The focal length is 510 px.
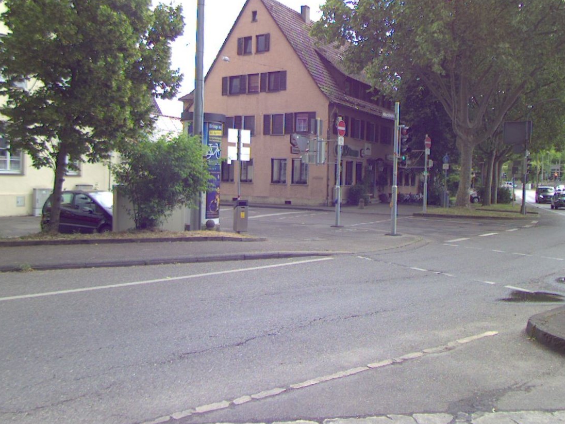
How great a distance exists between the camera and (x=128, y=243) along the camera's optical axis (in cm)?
1013

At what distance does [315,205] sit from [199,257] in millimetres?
21153

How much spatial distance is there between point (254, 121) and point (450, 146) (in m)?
14.0

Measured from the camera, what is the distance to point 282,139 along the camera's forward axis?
33944 mm

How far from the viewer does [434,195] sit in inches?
1484

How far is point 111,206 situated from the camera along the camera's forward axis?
1362 centimetres

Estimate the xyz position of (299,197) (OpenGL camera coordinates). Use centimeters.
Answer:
(109, 92, -3338)

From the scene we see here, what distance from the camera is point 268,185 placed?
34.7m

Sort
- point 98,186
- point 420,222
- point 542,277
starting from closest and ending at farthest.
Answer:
1. point 542,277
2. point 420,222
3. point 98,186

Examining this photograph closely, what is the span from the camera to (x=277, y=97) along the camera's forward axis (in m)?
34.0

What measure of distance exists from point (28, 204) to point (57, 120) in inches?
581

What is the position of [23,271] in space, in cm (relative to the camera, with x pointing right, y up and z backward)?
(-400, -87, -780)

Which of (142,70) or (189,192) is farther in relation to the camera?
(189,192)

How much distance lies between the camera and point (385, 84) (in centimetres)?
3482

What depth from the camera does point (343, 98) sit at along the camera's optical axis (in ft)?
111

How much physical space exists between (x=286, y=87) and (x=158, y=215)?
70.1 ft

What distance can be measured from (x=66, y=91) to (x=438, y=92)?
92.1 feet

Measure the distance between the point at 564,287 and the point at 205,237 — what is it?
282 inches

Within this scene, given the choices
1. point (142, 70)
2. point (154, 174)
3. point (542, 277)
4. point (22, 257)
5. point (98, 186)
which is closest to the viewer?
point (22, 257)

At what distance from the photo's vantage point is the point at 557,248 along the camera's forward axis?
1259cm

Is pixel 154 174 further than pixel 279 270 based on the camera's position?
Yes

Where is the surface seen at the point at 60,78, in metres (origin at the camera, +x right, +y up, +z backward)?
(-5.12, 2.94, -11.44)

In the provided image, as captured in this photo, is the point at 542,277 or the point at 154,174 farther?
the point at 154,174
